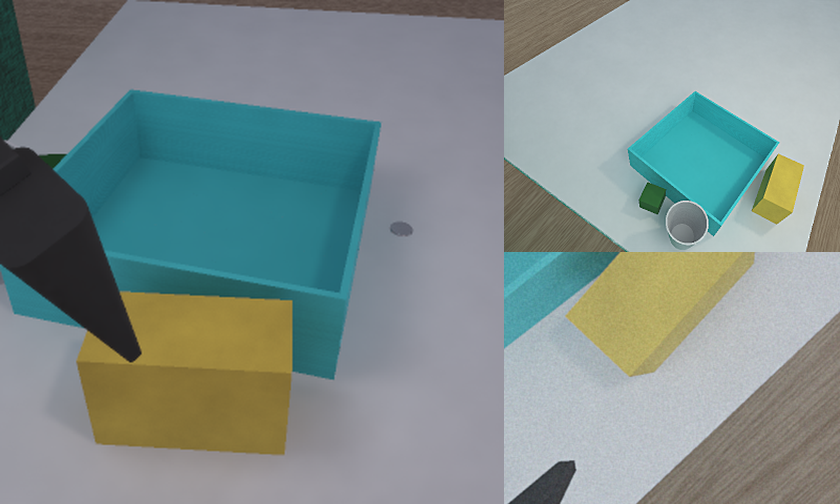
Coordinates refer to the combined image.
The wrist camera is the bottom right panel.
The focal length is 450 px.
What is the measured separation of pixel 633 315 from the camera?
0.31 metres

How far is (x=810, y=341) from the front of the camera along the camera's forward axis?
0.96 m

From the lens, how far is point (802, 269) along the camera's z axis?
373 millimetres

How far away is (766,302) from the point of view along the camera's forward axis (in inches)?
14.93

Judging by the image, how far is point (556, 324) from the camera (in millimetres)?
411

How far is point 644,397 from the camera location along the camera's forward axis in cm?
40.2

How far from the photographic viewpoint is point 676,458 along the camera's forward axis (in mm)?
400

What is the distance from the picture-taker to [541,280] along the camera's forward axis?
1.116 feet
